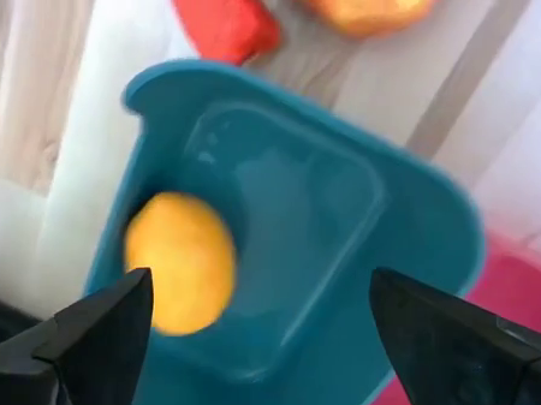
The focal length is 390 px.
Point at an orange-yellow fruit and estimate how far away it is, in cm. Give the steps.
Location: (179, 263)
Endpoints: (149, 199), (213, 321)
Span in pixels = sqrt((213 - 149)**2 + (321 - 199)**2) = 138 px
Real span ~ 7.2 cm
Depth = focal length * real span / span in pixels = 390 * 7.2 / 138 = 20.3 cm
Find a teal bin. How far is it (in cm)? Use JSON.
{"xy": [416, 228], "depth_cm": 18.0}
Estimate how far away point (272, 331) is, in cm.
25.8
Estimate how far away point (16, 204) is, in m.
0.26
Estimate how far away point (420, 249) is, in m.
0.17
